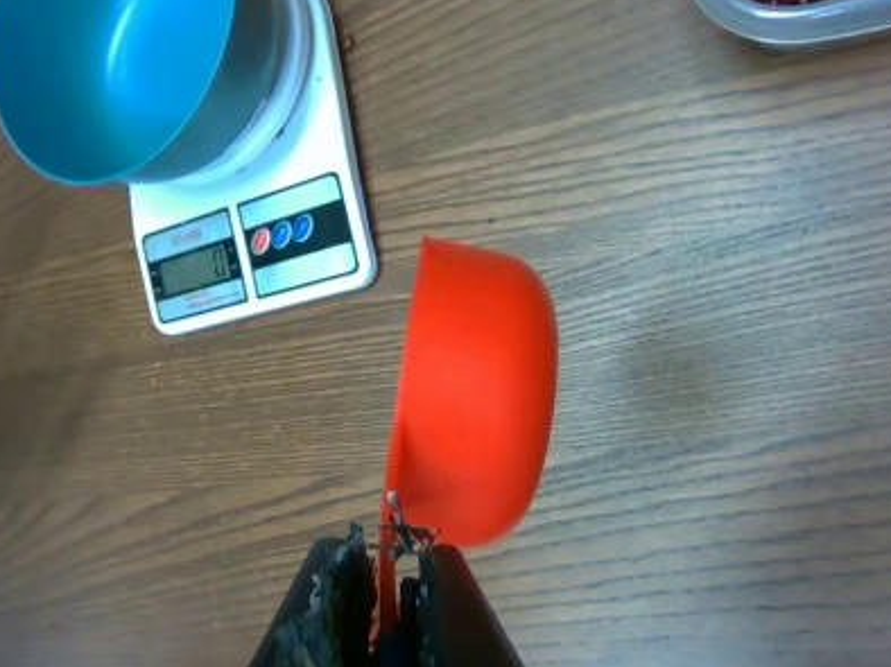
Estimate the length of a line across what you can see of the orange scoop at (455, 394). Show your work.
Real size ≈ 2.7 cm
Edges: (399, 386), (553, 409)
Size in the image = √((553 − 399)² + (409 − 386)²) = 156 px
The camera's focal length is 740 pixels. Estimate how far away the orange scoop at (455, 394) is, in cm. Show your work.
Distance from the camera = focal length × real size ÷ size in the image = 740 × 2.7 ÷ 156 = 12.8 cm
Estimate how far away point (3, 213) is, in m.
0.535
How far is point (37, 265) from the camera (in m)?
0.517
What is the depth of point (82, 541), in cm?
48.5
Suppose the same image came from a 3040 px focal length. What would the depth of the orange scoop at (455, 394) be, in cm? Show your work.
Distance from the camera = focal length × real size ÷ size in the image = 3040 × 2.7 ÷ 156 = 52.6 cm
